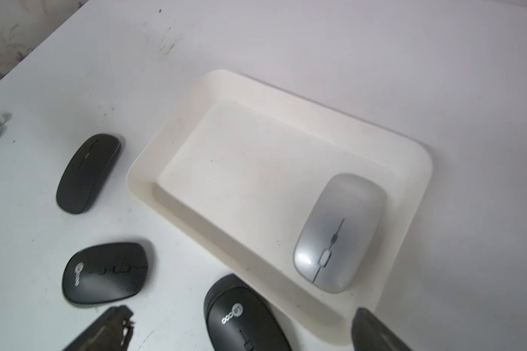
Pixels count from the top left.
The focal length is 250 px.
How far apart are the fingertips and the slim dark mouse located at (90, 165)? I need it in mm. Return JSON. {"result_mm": 312}
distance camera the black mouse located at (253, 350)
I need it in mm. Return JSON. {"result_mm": 211}
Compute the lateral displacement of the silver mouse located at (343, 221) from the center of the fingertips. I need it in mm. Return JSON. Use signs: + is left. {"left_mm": -106}
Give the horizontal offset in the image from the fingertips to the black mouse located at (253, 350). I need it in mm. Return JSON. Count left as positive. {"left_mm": -17}
